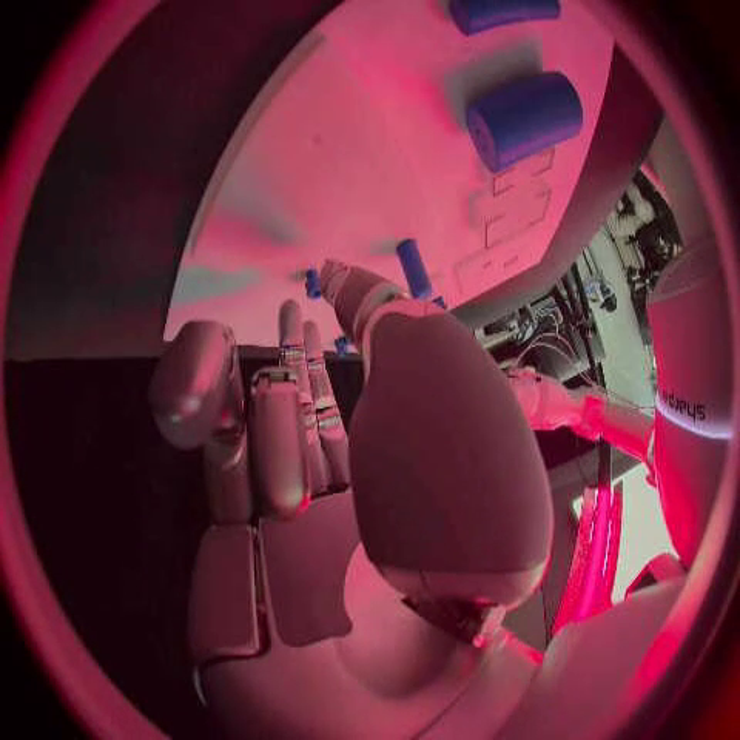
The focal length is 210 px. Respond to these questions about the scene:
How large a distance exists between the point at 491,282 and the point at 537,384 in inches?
9.51

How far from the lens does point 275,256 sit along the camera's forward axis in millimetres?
127

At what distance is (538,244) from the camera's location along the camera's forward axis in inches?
8.71

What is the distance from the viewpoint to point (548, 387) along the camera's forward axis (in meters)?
0.375

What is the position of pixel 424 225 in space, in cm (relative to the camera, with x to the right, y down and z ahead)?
(4.9, -9.4, 15.0)

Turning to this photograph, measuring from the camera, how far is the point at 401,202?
0.123 metres

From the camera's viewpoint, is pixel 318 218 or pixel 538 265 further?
pixel 538 265

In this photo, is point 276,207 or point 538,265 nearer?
point 276,207

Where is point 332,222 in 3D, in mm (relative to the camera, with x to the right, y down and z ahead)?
(-21, -77, 121)

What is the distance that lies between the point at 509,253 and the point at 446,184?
18.0 centimetres

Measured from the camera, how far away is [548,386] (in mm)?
376

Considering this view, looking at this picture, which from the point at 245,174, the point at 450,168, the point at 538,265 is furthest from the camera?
the point at 538,265

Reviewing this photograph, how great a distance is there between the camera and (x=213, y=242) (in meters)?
0.093

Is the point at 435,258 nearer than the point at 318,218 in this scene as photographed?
No

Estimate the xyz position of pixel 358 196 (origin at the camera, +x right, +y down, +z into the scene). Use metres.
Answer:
(-0.004, -0.085, 0.110)

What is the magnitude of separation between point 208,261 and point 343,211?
8.9cm

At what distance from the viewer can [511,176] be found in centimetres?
10.9

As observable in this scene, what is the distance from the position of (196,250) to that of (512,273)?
0.425m

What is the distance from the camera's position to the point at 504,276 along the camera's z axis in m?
0.299

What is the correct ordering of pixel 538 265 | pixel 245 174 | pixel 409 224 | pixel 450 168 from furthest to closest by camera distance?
pixel 538 265 > pixel 409 224 > pixel 450 168 > pixel 245 174

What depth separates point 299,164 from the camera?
79 mm

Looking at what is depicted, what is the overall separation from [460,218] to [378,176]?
9.0 cm

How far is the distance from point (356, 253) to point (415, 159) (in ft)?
0.248
